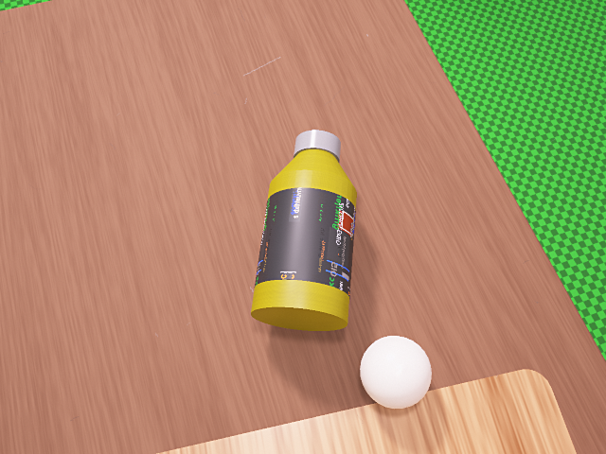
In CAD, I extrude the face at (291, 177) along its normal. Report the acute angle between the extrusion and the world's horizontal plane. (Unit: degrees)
59 deg

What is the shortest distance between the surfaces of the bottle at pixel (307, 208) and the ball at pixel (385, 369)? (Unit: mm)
17 mm

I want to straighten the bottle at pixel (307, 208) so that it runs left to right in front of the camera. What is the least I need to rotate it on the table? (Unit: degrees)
84 deg

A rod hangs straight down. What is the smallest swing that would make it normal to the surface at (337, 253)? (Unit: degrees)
38 deg

